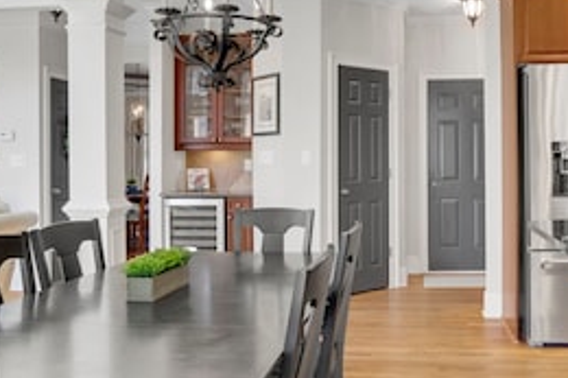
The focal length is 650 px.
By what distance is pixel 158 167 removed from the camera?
21.6 feet

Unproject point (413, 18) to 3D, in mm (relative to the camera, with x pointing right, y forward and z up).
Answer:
(1285, 6190, 1663)

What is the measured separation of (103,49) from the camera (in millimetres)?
4734

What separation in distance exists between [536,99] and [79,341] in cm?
315

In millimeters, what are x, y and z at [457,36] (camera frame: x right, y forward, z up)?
(1706, 6126, 1491)

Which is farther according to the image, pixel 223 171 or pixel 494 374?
pixel 223 171

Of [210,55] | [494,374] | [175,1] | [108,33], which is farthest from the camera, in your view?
[175,1]

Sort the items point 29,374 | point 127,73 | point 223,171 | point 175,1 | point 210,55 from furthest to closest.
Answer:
point 127,73 → point 223,171 → point 175,1 → point 210,55 → point 29,374

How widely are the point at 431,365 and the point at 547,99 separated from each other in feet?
5.79

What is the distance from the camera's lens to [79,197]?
15.6 ft

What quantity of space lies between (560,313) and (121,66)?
350cm

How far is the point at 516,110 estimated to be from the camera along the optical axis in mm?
4090

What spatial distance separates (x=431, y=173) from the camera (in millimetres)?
6295

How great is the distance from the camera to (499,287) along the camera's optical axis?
14.8 ft

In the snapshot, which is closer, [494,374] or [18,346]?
[18,346]

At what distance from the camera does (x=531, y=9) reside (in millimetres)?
3963

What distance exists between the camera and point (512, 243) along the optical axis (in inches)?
167

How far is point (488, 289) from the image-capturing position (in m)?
4.62

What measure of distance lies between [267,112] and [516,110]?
7.77 ft

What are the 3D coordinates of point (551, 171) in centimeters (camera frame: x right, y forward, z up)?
(168, 388, 11)

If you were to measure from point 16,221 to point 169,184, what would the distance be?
2.68m

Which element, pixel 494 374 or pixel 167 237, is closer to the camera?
pixel 494 374

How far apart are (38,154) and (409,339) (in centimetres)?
396
